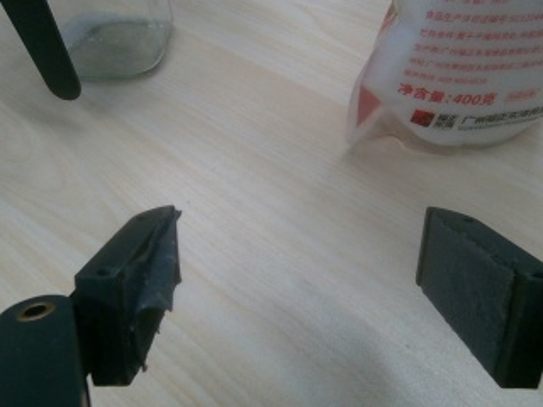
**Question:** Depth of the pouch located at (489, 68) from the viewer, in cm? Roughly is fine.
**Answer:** I'd estimate 14 centimeters.

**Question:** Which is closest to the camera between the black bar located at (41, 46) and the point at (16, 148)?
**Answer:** It looks like the black bar located at (41, 46) is nearer.

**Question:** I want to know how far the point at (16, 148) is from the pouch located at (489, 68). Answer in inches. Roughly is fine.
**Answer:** It's about 9 inches.

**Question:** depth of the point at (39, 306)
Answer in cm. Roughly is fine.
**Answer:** Approximately 6 centimeters.

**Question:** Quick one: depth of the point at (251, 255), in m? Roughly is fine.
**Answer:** Somewhere near 0.15 meters.

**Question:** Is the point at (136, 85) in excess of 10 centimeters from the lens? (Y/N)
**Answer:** Y.

